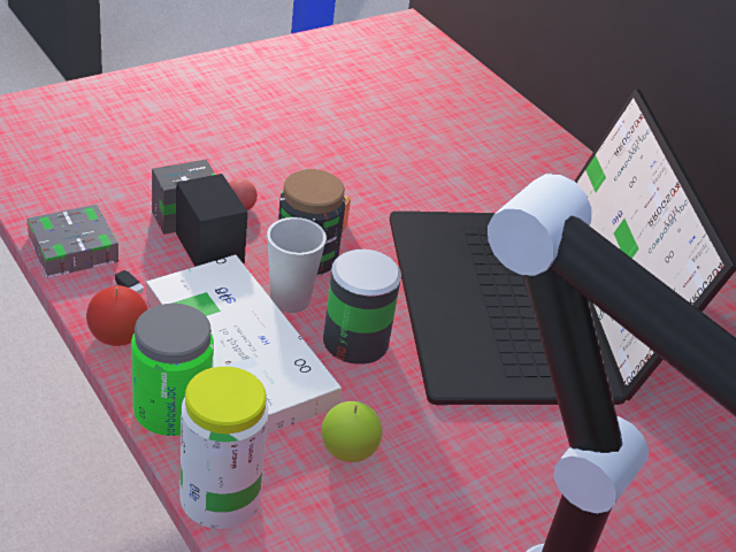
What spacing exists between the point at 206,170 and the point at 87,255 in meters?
0.18

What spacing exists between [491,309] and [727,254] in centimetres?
28.9

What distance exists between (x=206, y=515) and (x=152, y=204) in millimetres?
484

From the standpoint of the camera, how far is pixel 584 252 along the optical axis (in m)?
0.81

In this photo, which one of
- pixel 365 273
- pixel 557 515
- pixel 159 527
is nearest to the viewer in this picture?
pixel 557 515

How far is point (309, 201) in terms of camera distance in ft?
4.20

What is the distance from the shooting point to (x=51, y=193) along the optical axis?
1.42m

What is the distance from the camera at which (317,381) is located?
46.59 inches

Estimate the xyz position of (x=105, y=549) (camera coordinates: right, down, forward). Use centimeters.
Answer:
(-43.1, 44.8, 185.9)

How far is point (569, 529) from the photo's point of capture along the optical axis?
96.2 centimetres

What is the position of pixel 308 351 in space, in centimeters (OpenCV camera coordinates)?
(-6.3, 8.0, 121.5)

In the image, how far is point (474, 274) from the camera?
4.512 ft

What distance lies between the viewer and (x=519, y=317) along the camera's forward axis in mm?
1324

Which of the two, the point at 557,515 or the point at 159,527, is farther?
the point at 159,527

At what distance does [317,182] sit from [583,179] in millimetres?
351

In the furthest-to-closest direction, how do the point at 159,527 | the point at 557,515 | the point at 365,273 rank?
the point at 159,527 > the point at 365,273 > the point at 557,515

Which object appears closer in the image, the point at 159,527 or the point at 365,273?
the point at 365,273

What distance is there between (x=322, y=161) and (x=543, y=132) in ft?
1.12

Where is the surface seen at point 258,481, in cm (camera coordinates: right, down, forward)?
(-10.1, 18.9, 104.7)

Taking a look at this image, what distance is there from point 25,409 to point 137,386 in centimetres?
103.9

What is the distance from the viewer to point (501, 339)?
1291mm

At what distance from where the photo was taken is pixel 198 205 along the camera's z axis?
1.30m
